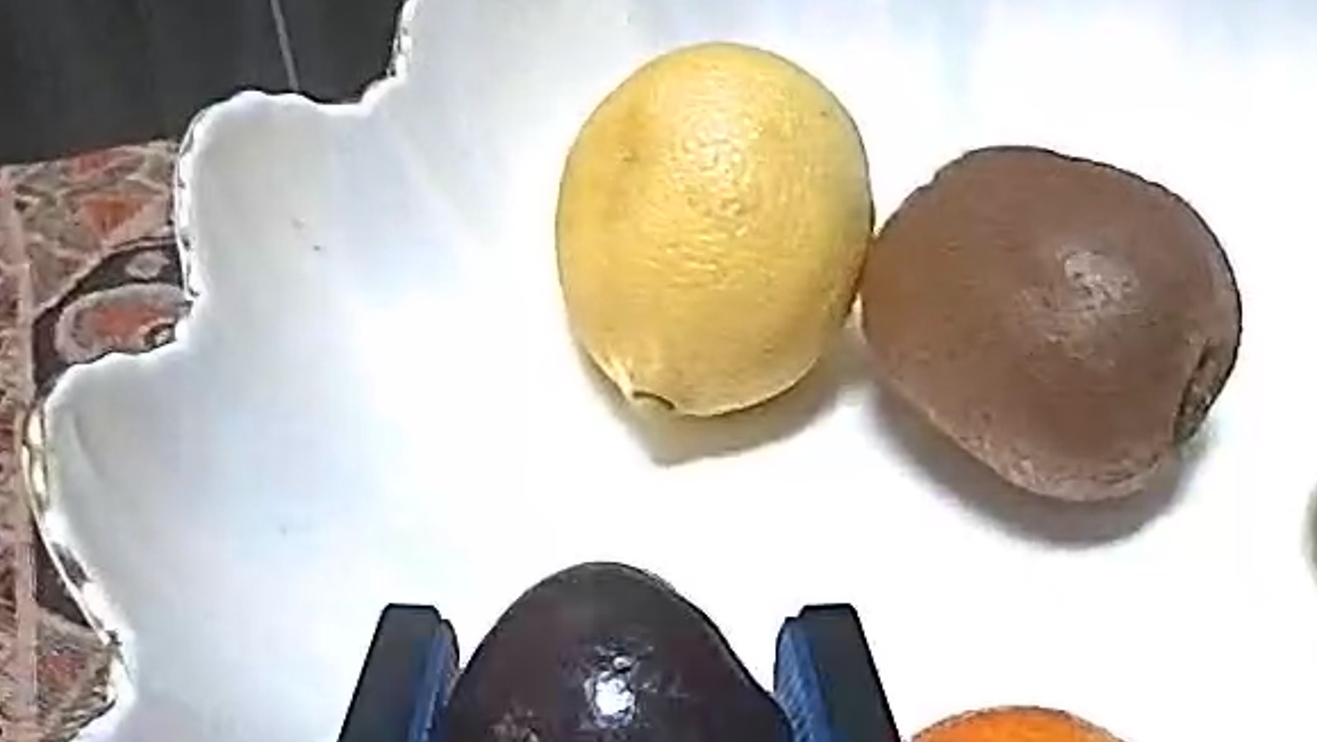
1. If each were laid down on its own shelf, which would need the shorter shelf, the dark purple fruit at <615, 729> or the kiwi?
the dark purple fruit
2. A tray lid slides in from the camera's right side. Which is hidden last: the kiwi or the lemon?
the lemon
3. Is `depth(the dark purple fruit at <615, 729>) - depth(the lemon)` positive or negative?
negative
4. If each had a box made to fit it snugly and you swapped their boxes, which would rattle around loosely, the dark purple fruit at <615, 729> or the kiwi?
the dark purple fruit
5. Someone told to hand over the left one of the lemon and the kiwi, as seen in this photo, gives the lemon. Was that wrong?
no
